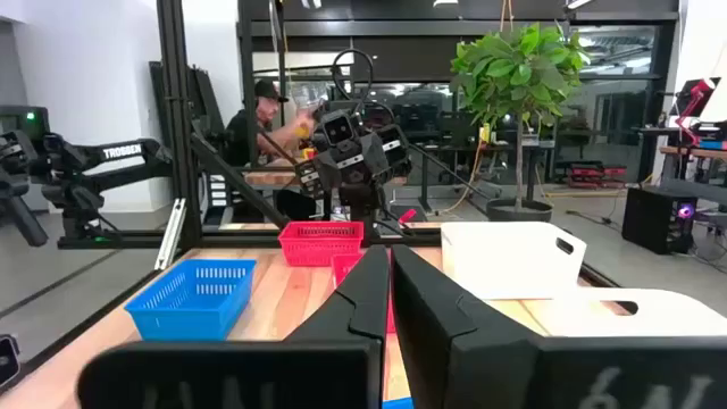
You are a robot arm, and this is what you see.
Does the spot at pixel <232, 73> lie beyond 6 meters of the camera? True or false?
false
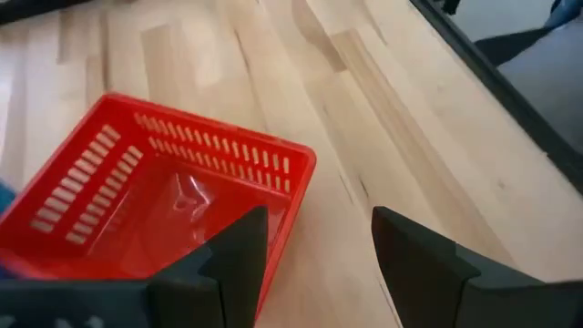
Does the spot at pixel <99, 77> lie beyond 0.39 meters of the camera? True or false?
false
